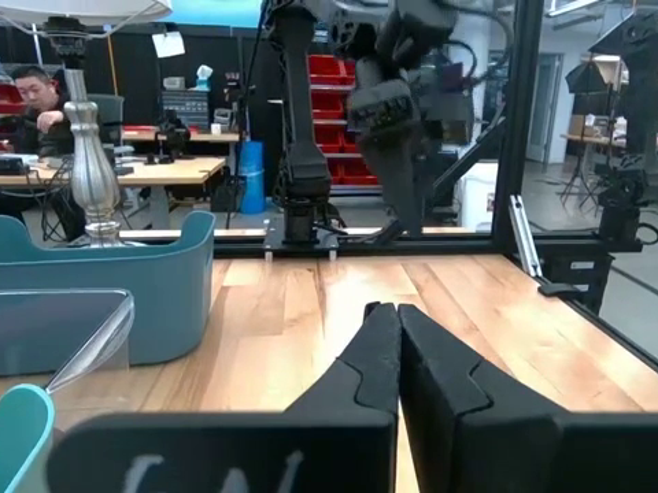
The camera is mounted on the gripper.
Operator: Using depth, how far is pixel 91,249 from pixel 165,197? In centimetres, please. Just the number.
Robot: 221.0
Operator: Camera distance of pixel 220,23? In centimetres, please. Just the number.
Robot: 429.7
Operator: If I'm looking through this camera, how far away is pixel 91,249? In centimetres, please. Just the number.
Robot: 56.2
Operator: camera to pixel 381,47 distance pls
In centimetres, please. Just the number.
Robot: 45.3
